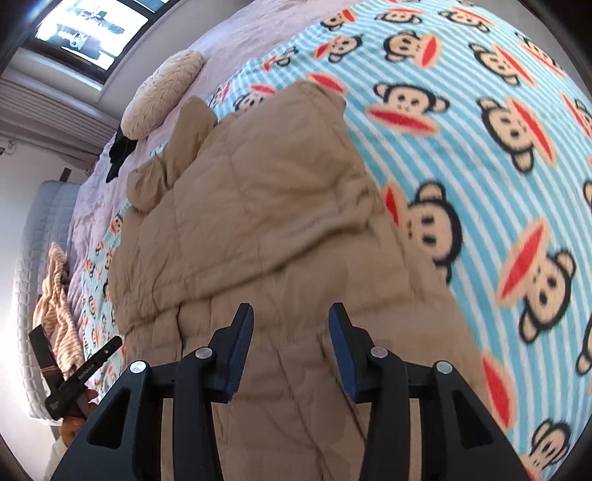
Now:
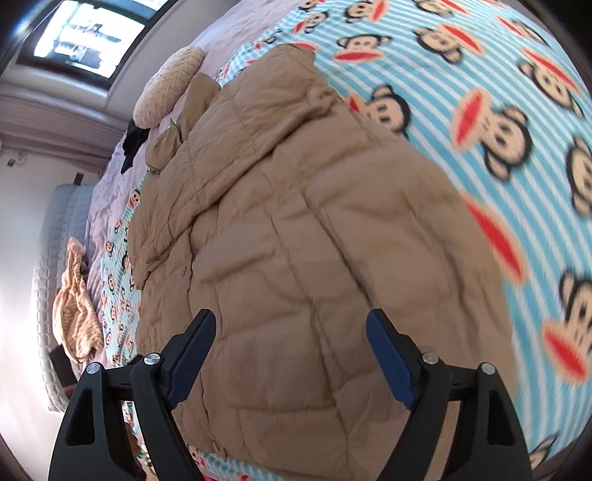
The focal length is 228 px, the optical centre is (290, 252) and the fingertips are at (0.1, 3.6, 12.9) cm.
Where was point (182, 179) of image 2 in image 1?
[167, 249]
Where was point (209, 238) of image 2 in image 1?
[201, 333]
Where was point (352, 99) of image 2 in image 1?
[390, 192]
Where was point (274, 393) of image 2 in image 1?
out of view
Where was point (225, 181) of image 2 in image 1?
[221, 282]
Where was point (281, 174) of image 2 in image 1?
[294, 309]
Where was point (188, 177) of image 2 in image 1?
[174, 250]
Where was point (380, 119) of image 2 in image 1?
[423, 238]
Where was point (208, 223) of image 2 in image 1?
[199, 315]
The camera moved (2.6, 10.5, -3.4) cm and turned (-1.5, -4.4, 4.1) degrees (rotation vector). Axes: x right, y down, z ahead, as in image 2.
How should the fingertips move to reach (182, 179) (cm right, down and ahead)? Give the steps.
Same point in image 1: (167, 249)
Lens distortion: too large to triangulate
Depth ≈ 29.2 cm
Right of the camera ≈ -15.5 cm
Down from the camera ≈ -10.6 cm
From the fingertips = (right, down, depth) - fingertips = (-15.5, -10.6, 29.2) - (0.1, 3.6, 12.9) = (-15.6, -14.2, 16.3) cm
Between the fingers? no
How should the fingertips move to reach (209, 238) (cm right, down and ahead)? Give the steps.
Same point in image 1: (201, 333)
Lens distortion: too large to triangulate
Depth ≈ 26.4 cm
Right of the camera ≈ -9.7 cm
Down from the camera ≈ -1.8 cm
From the fingertips = (right, down, depth) - fingertips = (-9.7, -1.8, 26.4) - (0.1, 3.6, 12.9) = (-9.8, -5.4, 13.5) cm
Between the fingers? no
